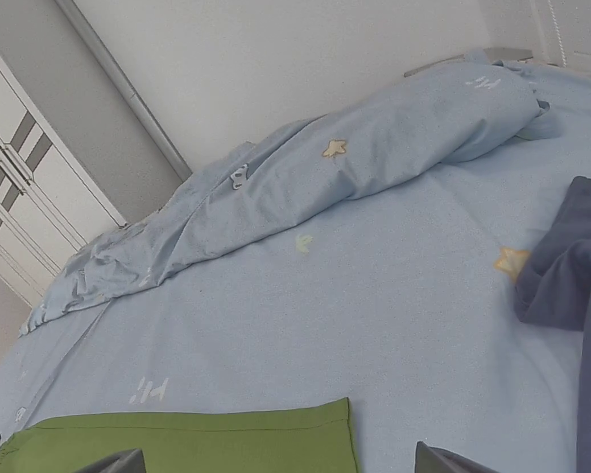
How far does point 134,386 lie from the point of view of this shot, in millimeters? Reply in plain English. 258 mm or so.
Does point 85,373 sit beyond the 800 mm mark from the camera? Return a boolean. false
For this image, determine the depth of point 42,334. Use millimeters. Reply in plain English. About 663 mm from the camera.
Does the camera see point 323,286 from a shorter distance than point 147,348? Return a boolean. true
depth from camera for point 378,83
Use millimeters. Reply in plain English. Point 378,83 sits about 1199 mm away.
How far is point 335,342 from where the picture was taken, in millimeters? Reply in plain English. Around 200 mm.
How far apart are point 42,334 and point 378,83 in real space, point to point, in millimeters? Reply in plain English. roughly 1528 mm
